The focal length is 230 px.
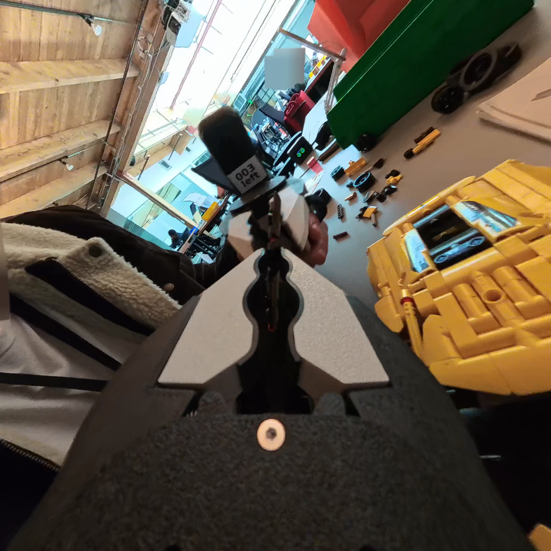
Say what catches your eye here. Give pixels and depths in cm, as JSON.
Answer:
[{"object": "green bin", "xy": [417, 68], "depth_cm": 36.7}]

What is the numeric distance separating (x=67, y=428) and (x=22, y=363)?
8.3 cm

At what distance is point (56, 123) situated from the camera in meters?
3.772

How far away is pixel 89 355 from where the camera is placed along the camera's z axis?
26.7 centimetres

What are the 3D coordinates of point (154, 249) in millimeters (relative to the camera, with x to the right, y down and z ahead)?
(-199, -43, 381)

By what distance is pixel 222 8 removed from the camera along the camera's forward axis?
4524mm

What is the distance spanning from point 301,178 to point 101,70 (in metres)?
4.954

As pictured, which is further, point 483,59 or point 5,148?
point 5,148

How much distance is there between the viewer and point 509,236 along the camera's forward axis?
109mm

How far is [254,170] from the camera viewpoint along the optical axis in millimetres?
265

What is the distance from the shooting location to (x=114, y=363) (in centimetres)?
27.2

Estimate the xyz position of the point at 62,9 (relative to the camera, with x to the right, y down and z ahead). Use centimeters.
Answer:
(-256.4, -319.9, 278.1)

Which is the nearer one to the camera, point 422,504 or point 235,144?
point 422,504

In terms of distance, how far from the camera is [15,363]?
234 millimetres

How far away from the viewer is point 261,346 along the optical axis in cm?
30.1

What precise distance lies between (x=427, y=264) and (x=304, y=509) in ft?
0.429

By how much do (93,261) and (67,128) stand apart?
5.699 m

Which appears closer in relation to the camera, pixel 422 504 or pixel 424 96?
pixel 422 504
